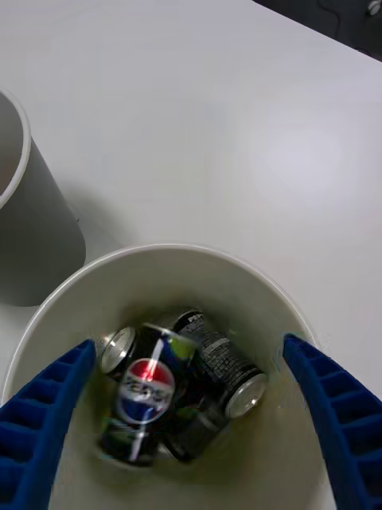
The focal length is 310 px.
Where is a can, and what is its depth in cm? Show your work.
Pixel: (142, 404)
Opposite edges: (118, 388), (172, 408)
Apparent span = √((172 - 118)² + (408 - 388)²) = 58 px
Real span ≈ 5.1 cm
Depth = focal length × real span / apparent span = 310 × 5.1 / 58 = 27.3 cm
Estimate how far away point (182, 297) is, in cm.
32.8
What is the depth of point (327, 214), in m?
0.496
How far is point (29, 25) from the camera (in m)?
0.664
